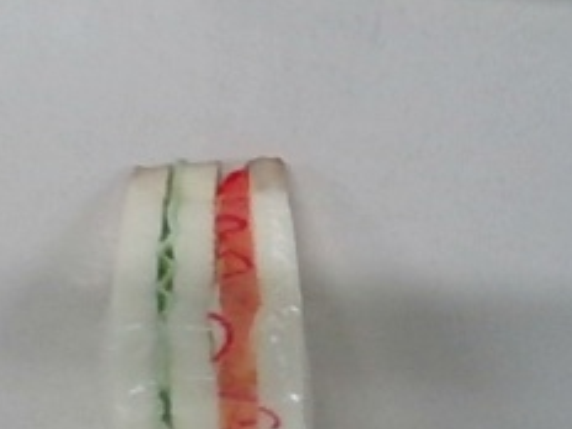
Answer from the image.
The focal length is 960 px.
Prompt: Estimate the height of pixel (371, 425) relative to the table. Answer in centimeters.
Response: 0

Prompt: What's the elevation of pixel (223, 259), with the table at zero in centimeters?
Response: 5

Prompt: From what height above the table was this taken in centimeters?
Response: 29

